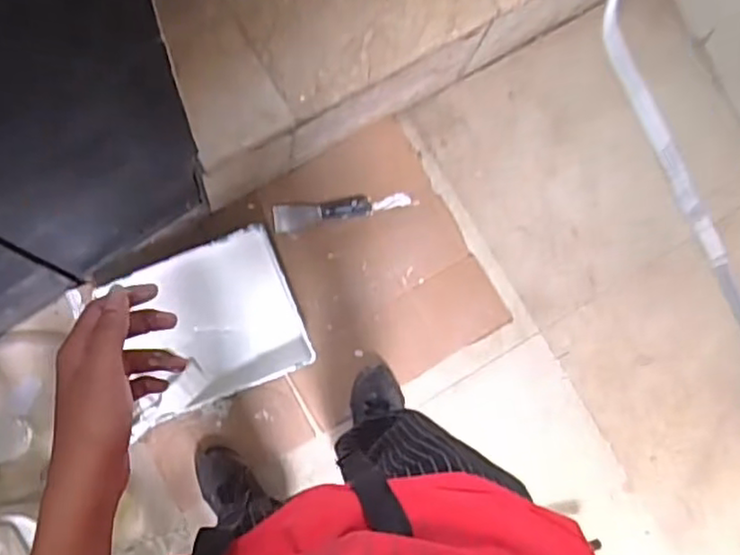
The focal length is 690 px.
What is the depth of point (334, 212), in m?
1.34
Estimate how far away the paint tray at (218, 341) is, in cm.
130.1
